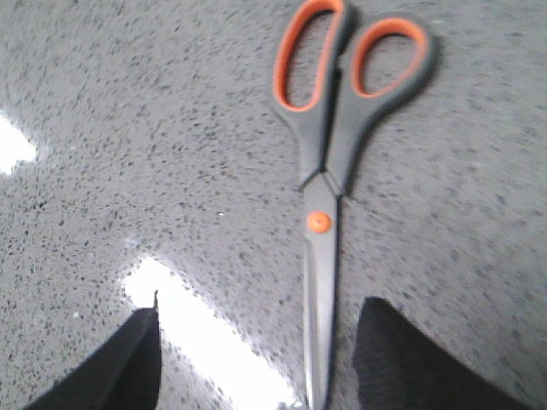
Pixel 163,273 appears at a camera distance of 24cm.
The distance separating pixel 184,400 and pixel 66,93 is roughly 18cm.
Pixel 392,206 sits 23cm from the camera.
